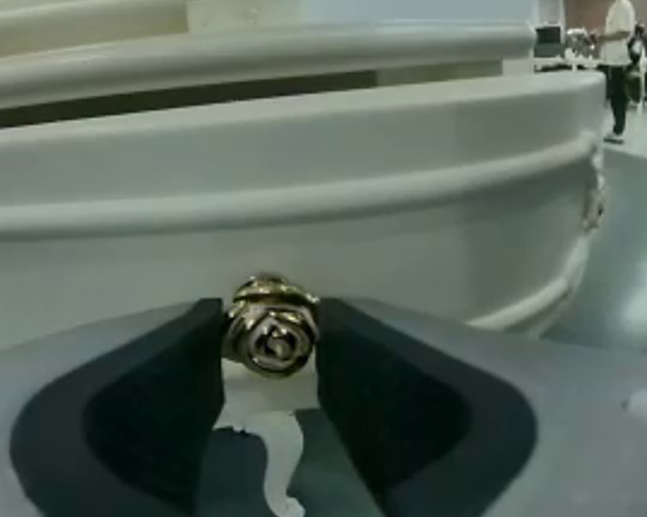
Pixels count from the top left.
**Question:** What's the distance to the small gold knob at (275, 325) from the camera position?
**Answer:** 11.8 centimeters

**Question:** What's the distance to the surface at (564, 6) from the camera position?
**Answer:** 436.5 centimeters

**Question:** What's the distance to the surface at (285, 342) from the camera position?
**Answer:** 12.0 centimeters

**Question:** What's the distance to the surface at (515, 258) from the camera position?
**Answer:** 15.2 centimeters

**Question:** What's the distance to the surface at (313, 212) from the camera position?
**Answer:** 12.6 centimeters

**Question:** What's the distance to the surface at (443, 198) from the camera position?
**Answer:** 13.3 centimeters

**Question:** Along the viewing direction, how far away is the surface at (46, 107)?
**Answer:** 19.6 centimeters

